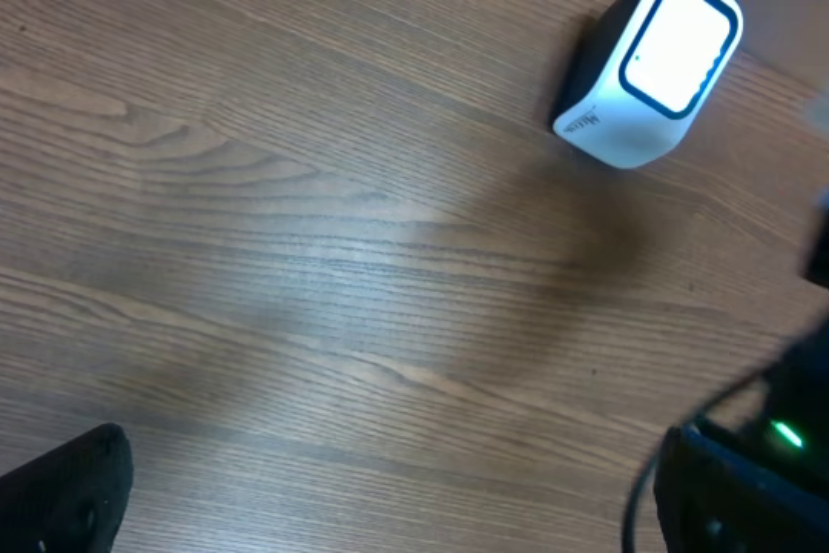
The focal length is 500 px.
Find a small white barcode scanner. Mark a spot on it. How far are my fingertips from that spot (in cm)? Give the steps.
Where the fingertips would meet: at (383, 454), depth ≈ 9.5 cm
Small white barcode scanner: at (656, 48), depth ≈ 36.3 cm
Ahead = object depth − fingertip depth = 36.3 − 9.5 = 26.8 cm
Right of the fingertips ≈ 19.7 cm
Down from the fingertips ≈ -20.3 cm
Straight-line distance = √(ahead² + right² + down²) = √(26.8² + 19.7² + (-20.3)²) = 39.0 cm
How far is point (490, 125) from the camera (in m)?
0.407
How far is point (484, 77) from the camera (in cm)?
40.6
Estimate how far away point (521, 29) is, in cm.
41.6
